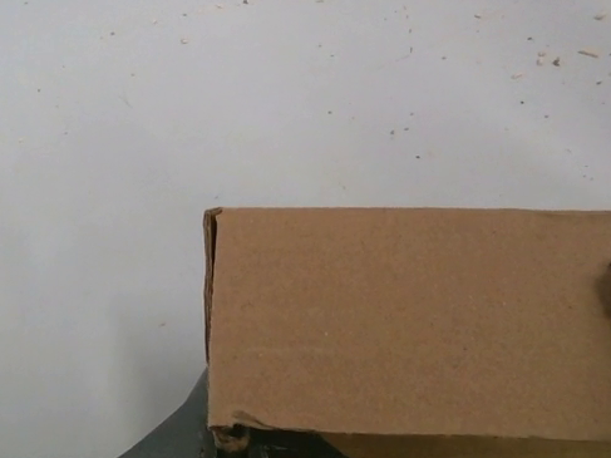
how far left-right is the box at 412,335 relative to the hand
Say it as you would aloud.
right by three centimetres
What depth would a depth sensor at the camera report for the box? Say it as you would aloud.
nine centimetres
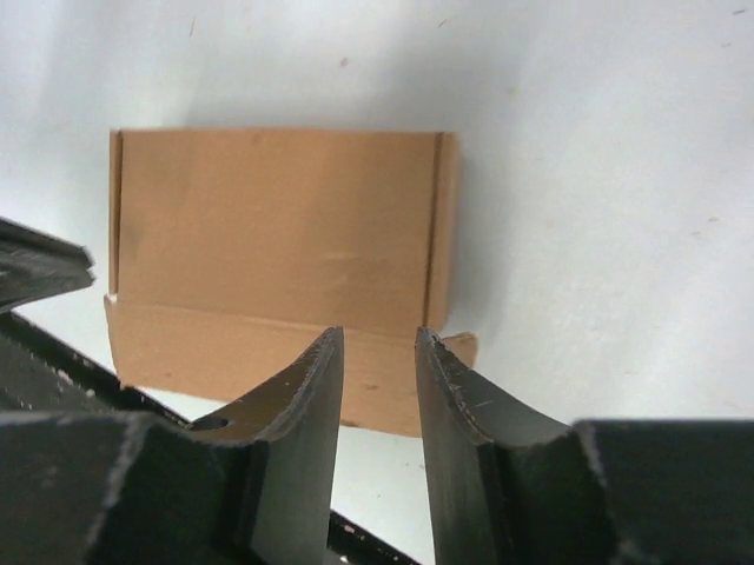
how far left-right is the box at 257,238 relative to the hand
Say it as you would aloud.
left by six centimetres
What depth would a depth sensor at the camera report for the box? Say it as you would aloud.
twenty-three centimetres
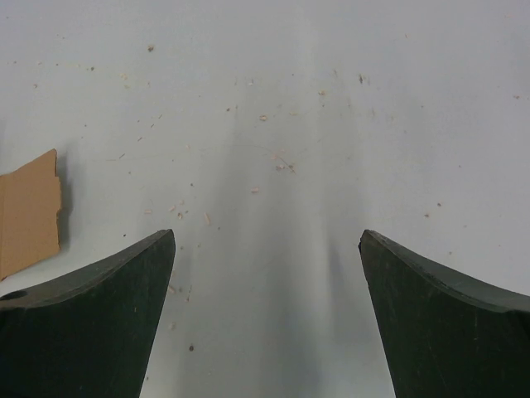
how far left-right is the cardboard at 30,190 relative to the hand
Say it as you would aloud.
left by eighteen centimetres
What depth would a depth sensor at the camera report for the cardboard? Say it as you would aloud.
twenty-five centimetres
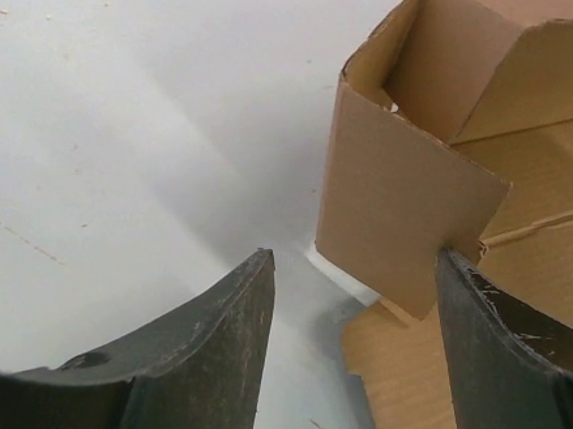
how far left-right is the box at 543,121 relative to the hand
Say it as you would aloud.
right by nine centimetres
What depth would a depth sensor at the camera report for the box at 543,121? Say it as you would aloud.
twenty-four centimetres
